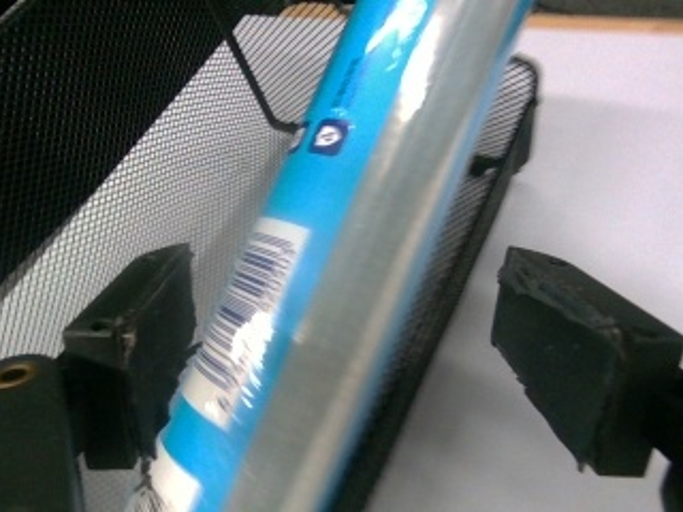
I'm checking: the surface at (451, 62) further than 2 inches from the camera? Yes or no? Yes.
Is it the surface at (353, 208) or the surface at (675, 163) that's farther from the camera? The surface at (675, 163) is farther.
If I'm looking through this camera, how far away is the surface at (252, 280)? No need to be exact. Close to 5 inches.
